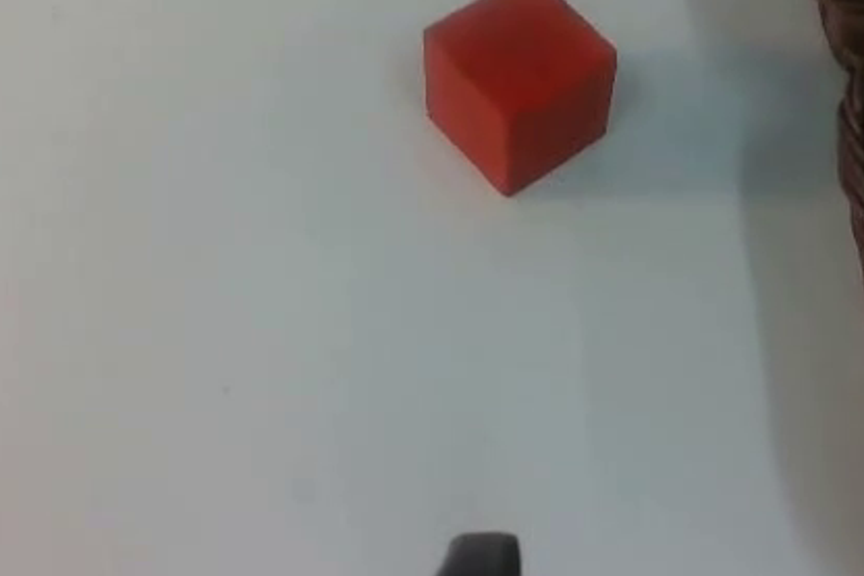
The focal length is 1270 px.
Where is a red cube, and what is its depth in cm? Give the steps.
Position in the image: (520, 82)
Endpoints: (455, 13), (584, 149)
Span in pixels = √((584 - 455)² + (149 - 13)²) = 187 px
Physical span ≈ 6.9 cm
Depth = focal length × physical span / span in pixels = 1270 × 6.9 / 187 = 46.9 cm
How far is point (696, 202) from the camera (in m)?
0.47
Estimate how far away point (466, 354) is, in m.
0.43
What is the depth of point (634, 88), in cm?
49.2
